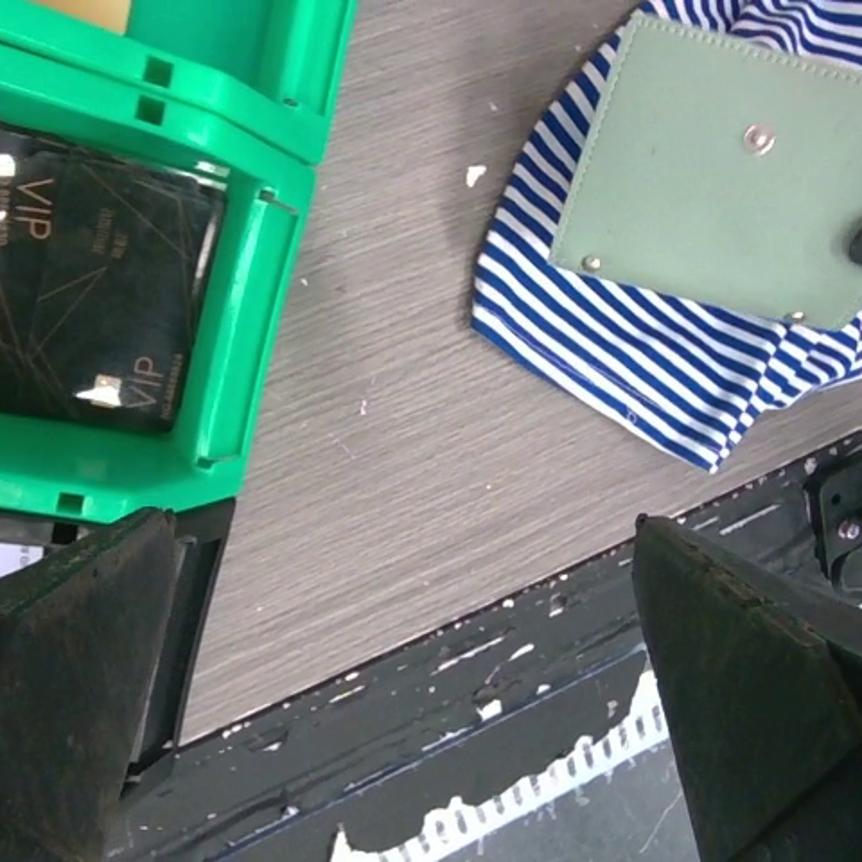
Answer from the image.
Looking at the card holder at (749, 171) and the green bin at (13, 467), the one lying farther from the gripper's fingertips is the card holder.
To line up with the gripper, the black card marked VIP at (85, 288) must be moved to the right in this image.
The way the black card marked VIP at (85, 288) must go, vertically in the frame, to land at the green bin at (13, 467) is down.
